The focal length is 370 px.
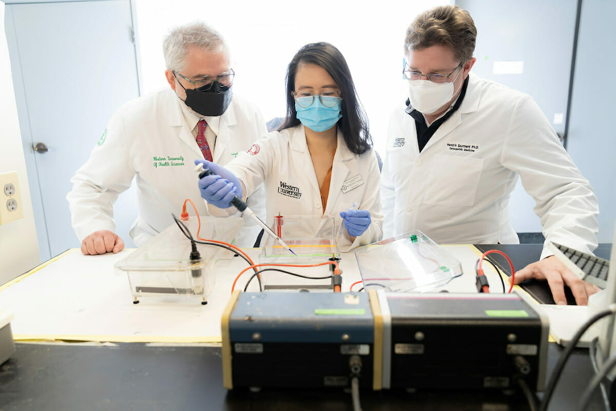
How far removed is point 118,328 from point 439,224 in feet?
4.33

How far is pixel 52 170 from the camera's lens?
3.40 meters

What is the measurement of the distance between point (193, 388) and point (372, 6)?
3405 mm

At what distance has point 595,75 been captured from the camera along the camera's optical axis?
3.07 metres

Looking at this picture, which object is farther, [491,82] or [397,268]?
[491,82]

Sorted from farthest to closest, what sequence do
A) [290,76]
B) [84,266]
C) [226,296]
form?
[290,76] > [84,266] > [226,296]

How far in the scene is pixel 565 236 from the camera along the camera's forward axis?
1.21 m

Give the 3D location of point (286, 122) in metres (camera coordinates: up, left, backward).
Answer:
(0.37, 0.10, -1.65)

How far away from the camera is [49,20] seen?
320 centimetres

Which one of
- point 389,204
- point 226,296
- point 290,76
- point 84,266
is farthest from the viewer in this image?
point 389,204

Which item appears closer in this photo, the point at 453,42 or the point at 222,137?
the point at 453,42

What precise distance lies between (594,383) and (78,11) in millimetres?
4036

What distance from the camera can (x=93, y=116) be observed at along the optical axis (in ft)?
11.0

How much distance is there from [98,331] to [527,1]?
3894mm

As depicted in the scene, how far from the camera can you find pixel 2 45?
1307mm

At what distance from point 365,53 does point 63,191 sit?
3030 millimetres

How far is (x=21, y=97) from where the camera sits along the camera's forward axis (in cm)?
328

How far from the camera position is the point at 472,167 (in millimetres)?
1599

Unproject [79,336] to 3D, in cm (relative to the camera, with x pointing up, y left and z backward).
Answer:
(-30, 53, -86)

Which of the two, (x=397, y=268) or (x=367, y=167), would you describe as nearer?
(x=397, y=268)

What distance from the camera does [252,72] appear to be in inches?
136

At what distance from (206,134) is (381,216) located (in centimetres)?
91

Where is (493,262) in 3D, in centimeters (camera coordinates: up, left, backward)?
(-19, -61, -123)
